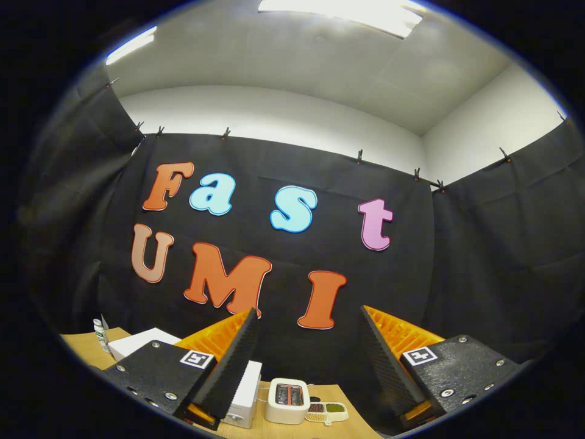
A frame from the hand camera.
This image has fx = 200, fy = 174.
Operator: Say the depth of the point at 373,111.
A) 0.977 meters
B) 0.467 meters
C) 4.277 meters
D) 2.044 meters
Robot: D
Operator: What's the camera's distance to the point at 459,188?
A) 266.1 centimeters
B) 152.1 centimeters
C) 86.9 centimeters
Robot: C
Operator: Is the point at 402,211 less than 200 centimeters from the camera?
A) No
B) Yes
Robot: B
